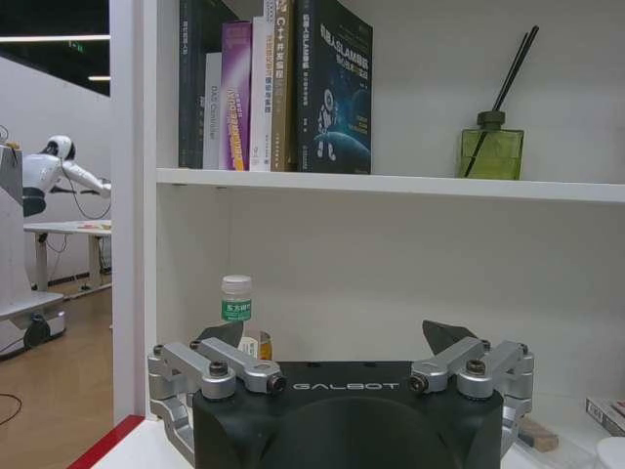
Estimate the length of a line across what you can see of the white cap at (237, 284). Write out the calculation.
Actual size ≈ 3.9 cm
Edge pixels: (222, 284), (251, 284)
Size in pixels = 251 − 222 = 29 px
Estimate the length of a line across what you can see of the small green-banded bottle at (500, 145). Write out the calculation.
Actual size ≈ 8.7 cm
Edge pixels: (462, 142), (521, 148)
Size in pixels = √((521 − 462)² + (148 − 142)²) = 59 px
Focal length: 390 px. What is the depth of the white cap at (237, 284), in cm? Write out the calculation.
Distance from the camera = focal length × actual size ÷ size in pixels = 390 × 3.9 ÷ 29 = 52.4 cm
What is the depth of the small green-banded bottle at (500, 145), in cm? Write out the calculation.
Distance from the camera = focal length × actual size ÷ size in pixels = 390 × 8.7 ÷ 59 = 57.5 cm
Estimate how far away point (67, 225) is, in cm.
336.0
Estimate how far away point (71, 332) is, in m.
2.83
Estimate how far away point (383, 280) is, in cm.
68.3
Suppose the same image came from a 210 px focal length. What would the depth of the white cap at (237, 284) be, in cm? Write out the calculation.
Distance from the camera = focal length × actual size ÷ size in pixels = 210 × 3.9 ÷ 29 = 28.2 cm
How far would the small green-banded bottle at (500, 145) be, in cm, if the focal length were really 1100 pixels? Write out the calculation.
Distance from the camera = focal length × actual size ÷ size in pixels = 1100 × 8.7 ÷ 59 = 162.2 cm
